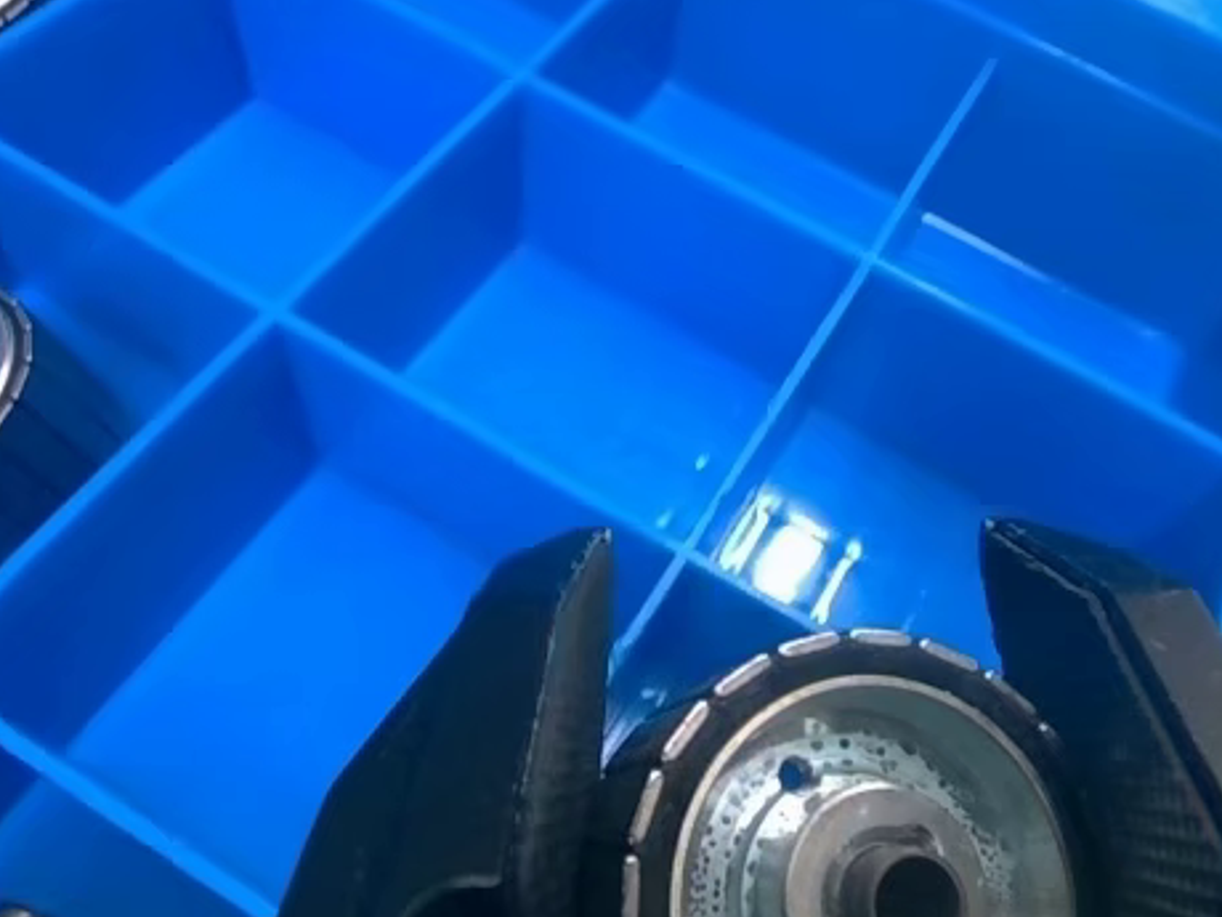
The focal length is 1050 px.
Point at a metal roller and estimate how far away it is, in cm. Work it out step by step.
Location: (838, 881)
Edge pixels: (585, 865), (1090, 865)
Size in the image = 1090 - 585 = 505 px
True size ≈ 3.8 cm
Depth = focal length × true size / size in the image = 1050 × 3.8 / 505 = 7.9 cm
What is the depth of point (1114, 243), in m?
0.172
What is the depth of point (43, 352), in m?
0.129
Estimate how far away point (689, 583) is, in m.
0.121
